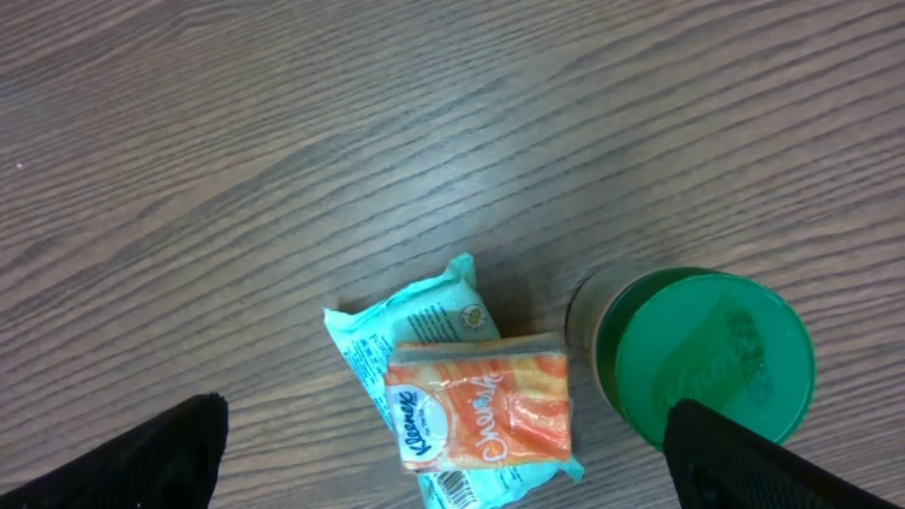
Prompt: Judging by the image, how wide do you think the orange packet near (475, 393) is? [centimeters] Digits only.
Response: 7.3

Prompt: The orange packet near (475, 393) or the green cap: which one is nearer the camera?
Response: green cap

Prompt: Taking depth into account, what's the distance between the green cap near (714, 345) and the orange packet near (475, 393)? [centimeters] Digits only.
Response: 8.9

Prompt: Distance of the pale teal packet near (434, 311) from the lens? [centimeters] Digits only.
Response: 20.8

